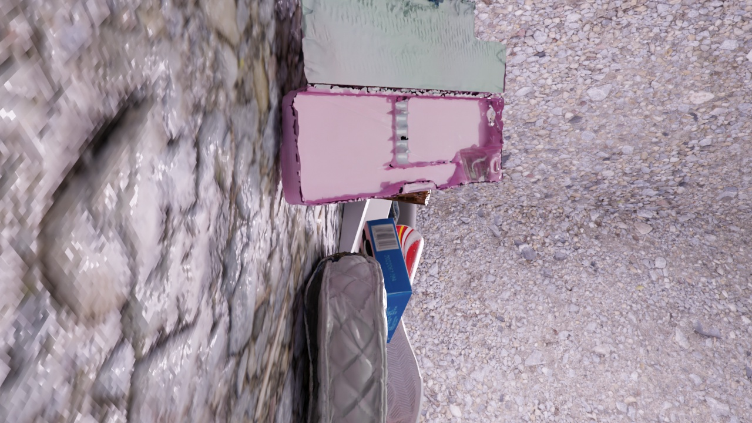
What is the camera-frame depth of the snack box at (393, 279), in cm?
59.8
